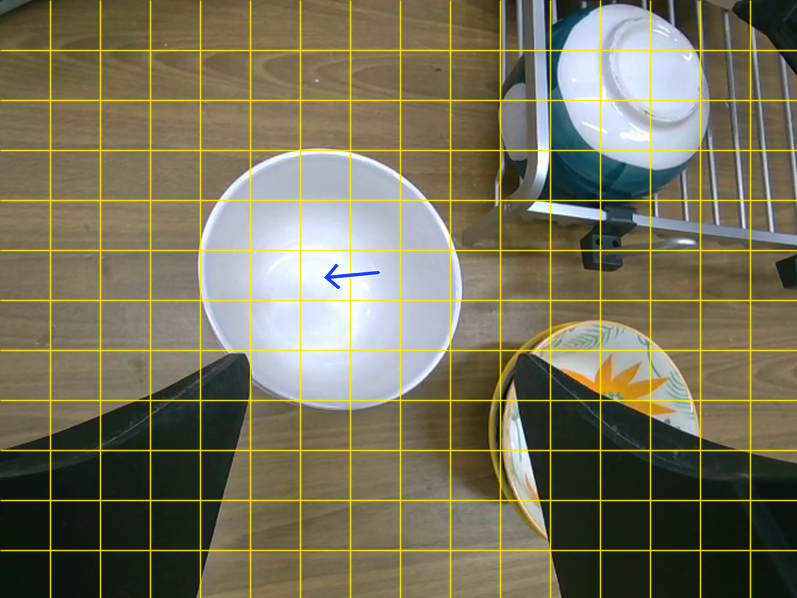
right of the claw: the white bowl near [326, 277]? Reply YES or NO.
NO

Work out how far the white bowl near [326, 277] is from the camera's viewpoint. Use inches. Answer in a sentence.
The white bowl near [326, 277] sits about 10 in away.

